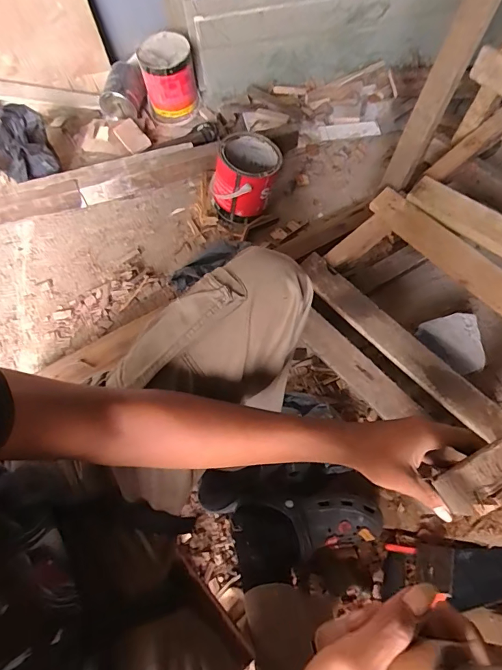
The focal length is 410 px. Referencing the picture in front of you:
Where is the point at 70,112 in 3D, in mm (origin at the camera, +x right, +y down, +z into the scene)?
(-563, -694, 1307)

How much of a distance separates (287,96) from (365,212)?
1.717 feet

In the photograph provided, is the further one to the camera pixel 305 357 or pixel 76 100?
pixel 76 100

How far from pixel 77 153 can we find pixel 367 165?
866 millimetres

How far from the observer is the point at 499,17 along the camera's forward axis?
0.875 meters

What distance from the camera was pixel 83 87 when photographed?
4.190ft

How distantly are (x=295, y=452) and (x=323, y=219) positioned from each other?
785 millimetres

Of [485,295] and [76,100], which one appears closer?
[485,295]

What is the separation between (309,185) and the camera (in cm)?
114.2

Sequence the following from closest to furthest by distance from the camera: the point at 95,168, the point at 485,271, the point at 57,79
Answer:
1. the point at 485,271
2. the point at 95,168
3. the point at 57,79

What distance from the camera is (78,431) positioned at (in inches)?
13.35

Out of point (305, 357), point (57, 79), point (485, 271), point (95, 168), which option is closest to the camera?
point (485, 271)

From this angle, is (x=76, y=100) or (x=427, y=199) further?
(x=76, y=100)

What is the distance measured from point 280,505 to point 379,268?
567 mm

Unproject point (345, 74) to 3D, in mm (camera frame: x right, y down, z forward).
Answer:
(299, -819, 1296)

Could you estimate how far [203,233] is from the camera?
42.22 inches

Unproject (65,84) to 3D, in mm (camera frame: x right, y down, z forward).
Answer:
(-556, -754, 1263)

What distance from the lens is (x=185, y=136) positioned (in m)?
1.225

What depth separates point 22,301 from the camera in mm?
1026

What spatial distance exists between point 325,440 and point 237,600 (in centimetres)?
46.8

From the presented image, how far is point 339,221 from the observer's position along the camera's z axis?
1.026 metres

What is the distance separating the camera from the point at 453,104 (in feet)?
4.004

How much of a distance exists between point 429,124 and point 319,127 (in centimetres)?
52.1
